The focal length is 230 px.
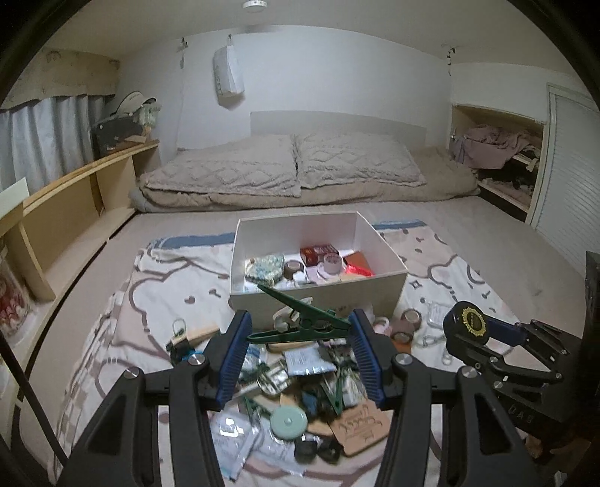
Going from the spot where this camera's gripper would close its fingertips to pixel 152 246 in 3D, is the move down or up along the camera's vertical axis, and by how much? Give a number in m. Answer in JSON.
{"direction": "up", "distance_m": 0.068}

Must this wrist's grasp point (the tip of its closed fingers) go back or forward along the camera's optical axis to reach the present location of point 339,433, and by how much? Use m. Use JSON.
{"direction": "forward", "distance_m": 0.099}

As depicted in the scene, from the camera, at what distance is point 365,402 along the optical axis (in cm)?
26.2

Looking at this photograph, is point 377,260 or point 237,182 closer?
point 377,260

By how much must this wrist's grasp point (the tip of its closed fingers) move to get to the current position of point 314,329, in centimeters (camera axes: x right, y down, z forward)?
(0.8, 0.1, -2.0)

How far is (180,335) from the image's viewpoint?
0.354m

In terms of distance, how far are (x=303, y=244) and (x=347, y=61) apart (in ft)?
3.841

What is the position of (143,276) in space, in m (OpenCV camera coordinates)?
(-0.386, 0.050, 0.482)

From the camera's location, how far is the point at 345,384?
27.4cm

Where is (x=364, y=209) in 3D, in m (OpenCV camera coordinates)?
(0.279, -0.196, 0.924)

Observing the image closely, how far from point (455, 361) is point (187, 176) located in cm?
108.1

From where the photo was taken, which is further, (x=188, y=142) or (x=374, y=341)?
(x=188, y=142)

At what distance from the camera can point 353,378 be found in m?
0.282

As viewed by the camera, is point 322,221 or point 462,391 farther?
point 322,221

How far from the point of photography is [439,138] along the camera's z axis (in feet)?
4.134

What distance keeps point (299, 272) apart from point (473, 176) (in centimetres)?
135.8

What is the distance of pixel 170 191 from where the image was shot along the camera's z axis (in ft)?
2.781

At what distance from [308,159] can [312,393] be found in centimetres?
94.9

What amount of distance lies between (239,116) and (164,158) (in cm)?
50.7

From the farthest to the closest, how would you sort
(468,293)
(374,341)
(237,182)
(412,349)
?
(237,182)
(468,293)
(412,349)
(374,341)

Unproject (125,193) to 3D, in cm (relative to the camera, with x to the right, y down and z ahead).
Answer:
(-82.8, -30.2, 85.1)

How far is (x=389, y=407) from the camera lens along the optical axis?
0.207 ft

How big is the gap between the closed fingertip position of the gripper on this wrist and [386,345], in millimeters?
59

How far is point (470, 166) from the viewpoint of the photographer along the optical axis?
1.154 metres

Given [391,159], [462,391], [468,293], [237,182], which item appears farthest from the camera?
[391,159]

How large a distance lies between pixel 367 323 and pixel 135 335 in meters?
0.438

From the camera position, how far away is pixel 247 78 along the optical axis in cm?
94.5
